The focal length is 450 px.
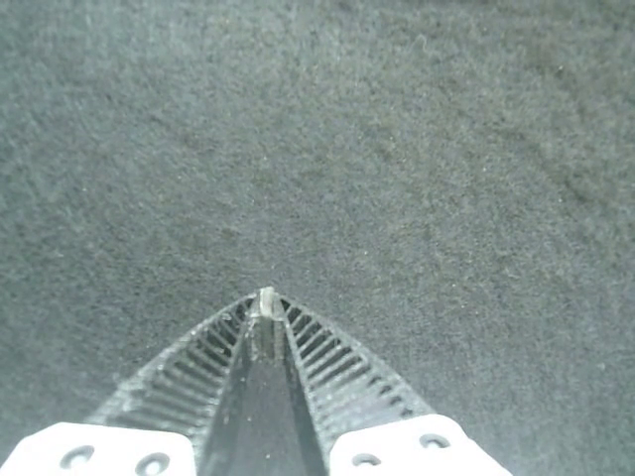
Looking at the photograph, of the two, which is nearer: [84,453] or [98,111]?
[84,453]

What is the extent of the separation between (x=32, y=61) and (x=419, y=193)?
171 millimetres

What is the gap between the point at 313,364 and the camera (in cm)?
10.1

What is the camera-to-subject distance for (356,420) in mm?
87

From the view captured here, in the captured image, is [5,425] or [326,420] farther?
[5,425]

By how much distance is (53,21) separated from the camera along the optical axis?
0.629 ft

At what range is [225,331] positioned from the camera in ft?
0.364

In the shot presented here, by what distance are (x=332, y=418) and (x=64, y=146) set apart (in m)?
0.158

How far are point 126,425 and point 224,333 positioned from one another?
0.032 m

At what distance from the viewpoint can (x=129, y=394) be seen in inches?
3.50

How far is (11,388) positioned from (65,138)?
98 mm

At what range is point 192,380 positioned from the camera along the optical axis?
0.094 m

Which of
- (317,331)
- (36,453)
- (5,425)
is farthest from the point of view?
(5,425)

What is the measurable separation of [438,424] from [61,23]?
21.3cm

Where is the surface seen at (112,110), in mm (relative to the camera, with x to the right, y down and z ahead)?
(-85, -51, 185)

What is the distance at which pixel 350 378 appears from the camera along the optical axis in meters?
0.097

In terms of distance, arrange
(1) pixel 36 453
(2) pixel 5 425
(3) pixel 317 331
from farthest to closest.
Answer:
1. (2) pixel 5 425
2. (3) pixel 317 331
3. (1) pixel 36 453

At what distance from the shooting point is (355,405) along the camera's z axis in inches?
3.55

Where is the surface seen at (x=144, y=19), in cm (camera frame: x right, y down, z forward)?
(-7.5, -9.2, 19.2)

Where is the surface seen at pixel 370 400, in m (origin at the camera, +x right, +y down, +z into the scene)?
(0.010, 0.033, 0.091)

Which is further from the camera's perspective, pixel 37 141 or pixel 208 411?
pixel 37 141

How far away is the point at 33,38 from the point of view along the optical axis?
190 millimetres
